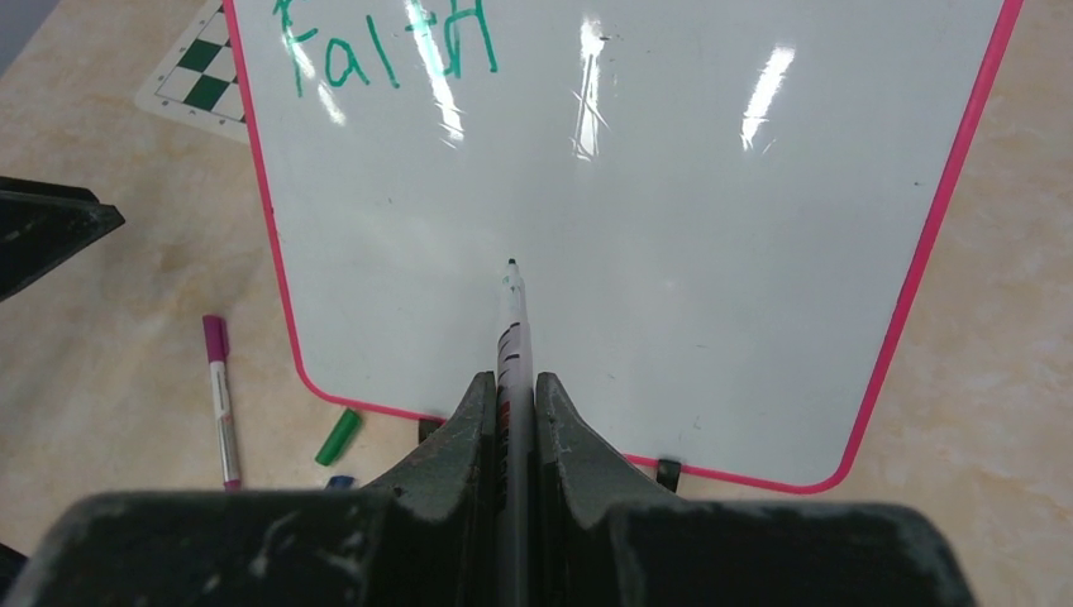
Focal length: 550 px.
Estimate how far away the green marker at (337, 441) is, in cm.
37.0
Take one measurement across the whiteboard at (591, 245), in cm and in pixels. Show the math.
Actual size ~ 34.6 cm
Opposite edges: (273, 245), (929, 245)
Size in pixels = 929 - 273 = 656 px
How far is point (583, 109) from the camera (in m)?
0.252
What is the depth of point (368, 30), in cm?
26.3
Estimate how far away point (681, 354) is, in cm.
29.7
